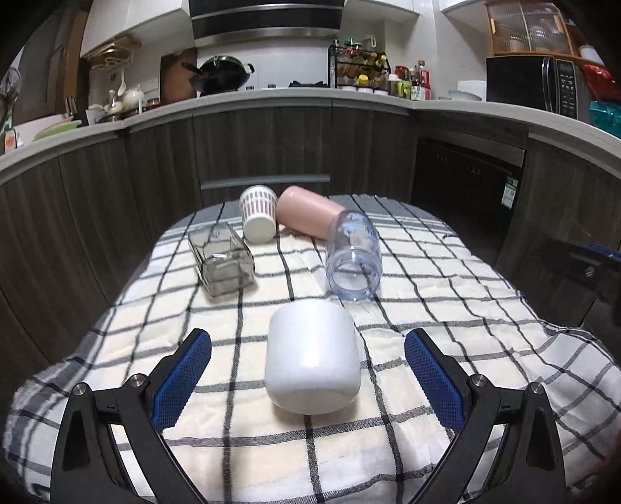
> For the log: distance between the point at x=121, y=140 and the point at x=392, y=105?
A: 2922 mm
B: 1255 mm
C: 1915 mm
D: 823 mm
B
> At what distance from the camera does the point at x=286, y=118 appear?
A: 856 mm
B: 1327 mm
A
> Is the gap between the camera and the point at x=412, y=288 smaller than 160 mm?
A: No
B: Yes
A
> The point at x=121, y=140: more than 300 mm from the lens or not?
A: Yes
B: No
A
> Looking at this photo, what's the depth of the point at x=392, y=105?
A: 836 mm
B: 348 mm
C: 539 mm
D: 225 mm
A
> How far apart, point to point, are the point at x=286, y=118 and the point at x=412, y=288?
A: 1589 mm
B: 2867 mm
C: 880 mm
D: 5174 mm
C
